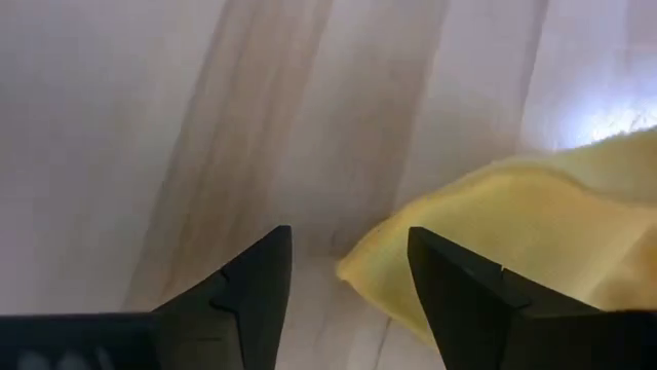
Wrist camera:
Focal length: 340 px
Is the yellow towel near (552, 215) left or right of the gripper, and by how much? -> 7.1 centimeters to the right
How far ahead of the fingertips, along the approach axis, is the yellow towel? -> 1.2 centimeters
